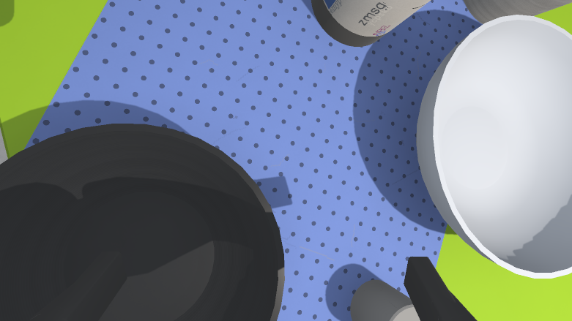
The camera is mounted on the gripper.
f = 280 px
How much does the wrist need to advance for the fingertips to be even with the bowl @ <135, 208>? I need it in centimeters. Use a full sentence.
The forward offset of the bowl @ <135, 208> from the gripper's fingertips along the gripper's pointing direction is 3.4 centimeters.

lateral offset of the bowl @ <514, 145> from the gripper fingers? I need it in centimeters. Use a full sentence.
The side offset from the fingertips to the bowl @ <514, 145> works out to 17.5 centimeters right.

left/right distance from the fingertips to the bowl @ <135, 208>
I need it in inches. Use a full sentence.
Relative to the jaws, the side-to-side position of the bowl @ <135, 208> is 2.6 inches left.

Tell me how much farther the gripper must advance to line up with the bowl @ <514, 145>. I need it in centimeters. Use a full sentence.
In the gripper's forward direction, the gap from the tips to the bowl @ <514, 145> measures 11.5 centimeters.

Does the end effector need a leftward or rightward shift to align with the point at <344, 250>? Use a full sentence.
Compared with the jaws, the point at <344, 250> is off to the right.

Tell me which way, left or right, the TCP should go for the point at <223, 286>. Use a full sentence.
For alignment with the point at <223, 286>, the direction of travel is left.

